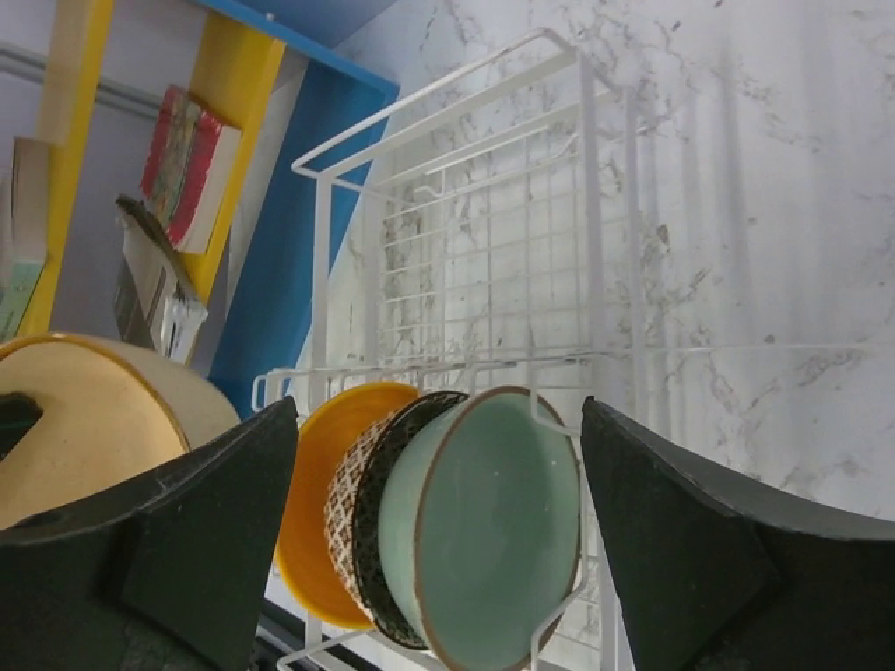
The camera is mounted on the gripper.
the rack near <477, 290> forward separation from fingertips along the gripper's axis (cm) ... 26.1
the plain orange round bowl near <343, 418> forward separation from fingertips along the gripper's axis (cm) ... 7.4
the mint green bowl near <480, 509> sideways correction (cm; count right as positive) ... 1.8
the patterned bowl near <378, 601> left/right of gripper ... left
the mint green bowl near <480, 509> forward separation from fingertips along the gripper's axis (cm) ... 1.7
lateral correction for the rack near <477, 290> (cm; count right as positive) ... 3.2
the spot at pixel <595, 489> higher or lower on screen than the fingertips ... lower
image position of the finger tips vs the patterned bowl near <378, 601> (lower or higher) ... higher
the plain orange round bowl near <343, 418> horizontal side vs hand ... left
